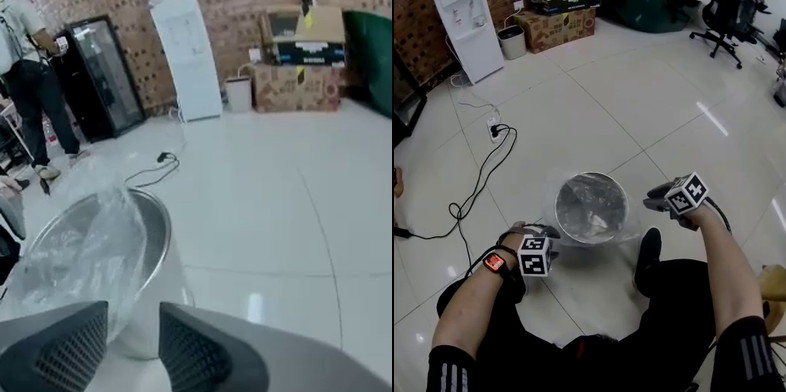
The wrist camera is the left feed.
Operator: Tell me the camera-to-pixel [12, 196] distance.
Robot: 215 millimetres
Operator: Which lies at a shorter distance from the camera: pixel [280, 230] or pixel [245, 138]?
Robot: pixel [280, 230]
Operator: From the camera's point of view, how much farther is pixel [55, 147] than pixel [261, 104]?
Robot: 254 millimetres
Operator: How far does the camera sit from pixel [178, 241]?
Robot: 590 millimetres
